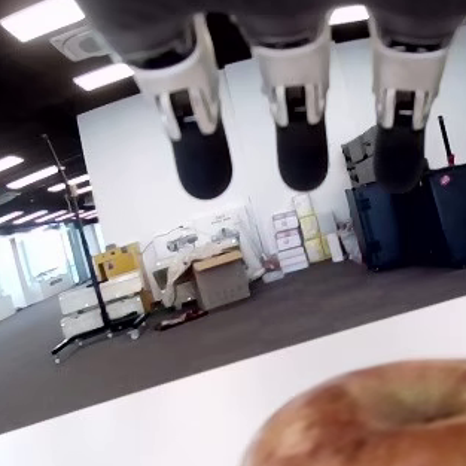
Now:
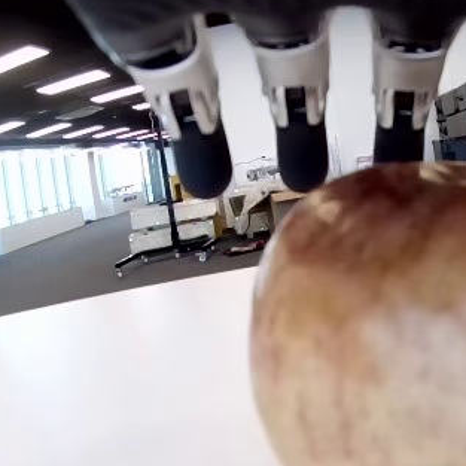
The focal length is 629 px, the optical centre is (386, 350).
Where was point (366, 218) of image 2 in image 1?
out of view
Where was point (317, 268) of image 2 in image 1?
out of view
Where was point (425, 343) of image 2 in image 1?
out of view
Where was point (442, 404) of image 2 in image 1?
out of view
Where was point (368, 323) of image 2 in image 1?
out of view
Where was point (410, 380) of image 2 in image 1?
out of view
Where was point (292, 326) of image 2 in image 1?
out of view
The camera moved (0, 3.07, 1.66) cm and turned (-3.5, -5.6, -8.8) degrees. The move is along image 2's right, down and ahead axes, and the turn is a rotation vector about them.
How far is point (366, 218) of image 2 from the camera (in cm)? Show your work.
Match in image 1: out of view, so can't triangulate
Depth: about 8.1 cm
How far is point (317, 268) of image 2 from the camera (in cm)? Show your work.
Match in image 1: out of view, so can't triangulate
Depth: about 8.1 cm
